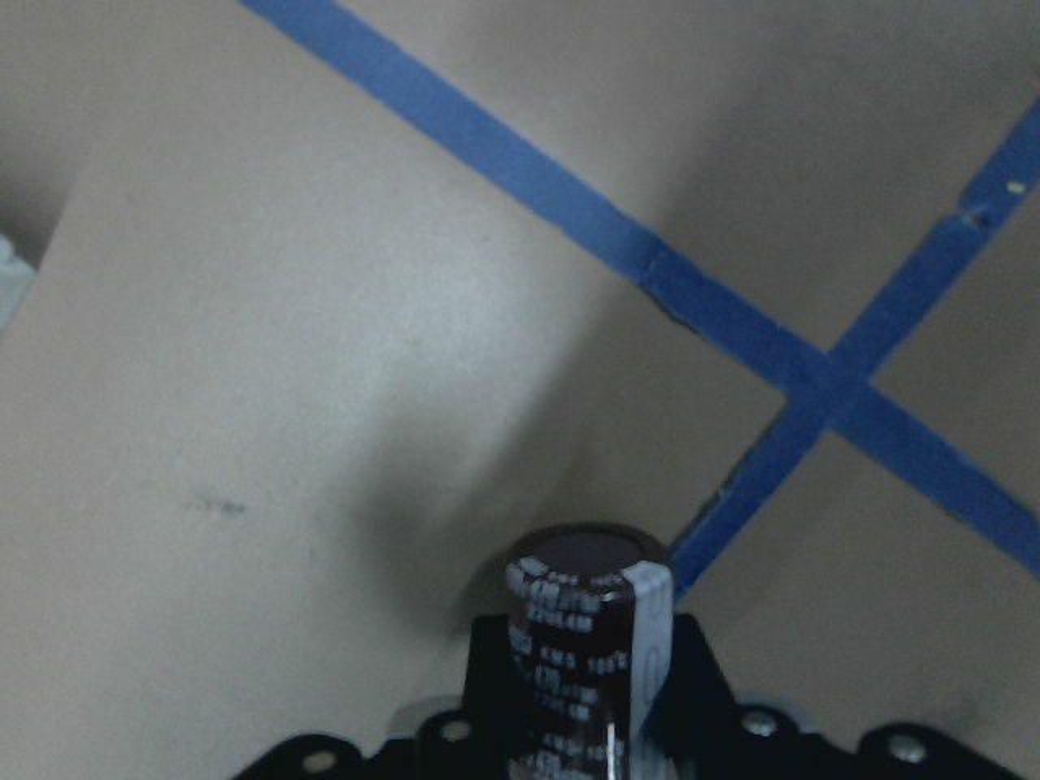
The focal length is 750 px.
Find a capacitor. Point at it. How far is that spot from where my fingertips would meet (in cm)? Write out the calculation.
Where the fingertips would meet: pixel (582, 662), depth ≈ 16.0 cm
Capacitor: pixel (590, 584), depth ≈ 13.5 cm
Ahead = object depth - fingertip depth = 13.5 - 16.0 = -2.5 cm
Right of the fingertips ≈ 0.0 cm
Down from the fingertips ≈ -2.3 cm
Straight-line distance = √(ahead² + right² + down²) = √((-2.5)² + 0.0² + (-2.3)²) = 3.4 cm
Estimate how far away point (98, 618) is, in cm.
17.5
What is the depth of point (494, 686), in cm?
13.0
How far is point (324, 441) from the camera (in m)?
0.165
